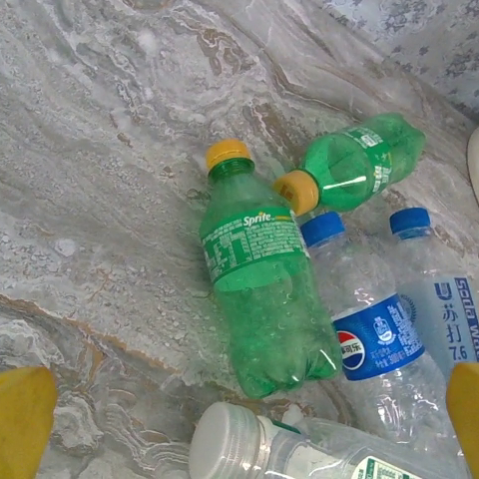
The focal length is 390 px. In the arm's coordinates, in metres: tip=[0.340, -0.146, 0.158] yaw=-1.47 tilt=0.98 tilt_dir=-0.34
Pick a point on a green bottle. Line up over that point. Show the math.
Green bottle: pixel (263, 289)
Where the gripper would land: (106, 397)
Error right in the picture ~ 0.063 m
Error up in the picture ~ 0.054 m
Picture right, in the arm's axes = (cos(yaw), sin(yaw)) = (cos(-1.47), sin(-1.47)) = (0.101, -0.995)
Picture up, in the arm's axes = (-sin(yaw), cos(yaw)) = (0.995, 0.101)
Move = error right * picture right + error up * picture up = 0.063 * (0.101, -0.995) + 0.054 * (0.995, 0.101) = (0.060, -0.057) m
Target = tip + move = (0.340, -0.146) + (0.060, -0.057) = (0.400, -0.203) m
Length of the move = sqrt(0.060**2 + (-0.057)**2) = 0.083 m
Lined up before moving (within 0.02 m)? 0.083 >= 0.02, so no
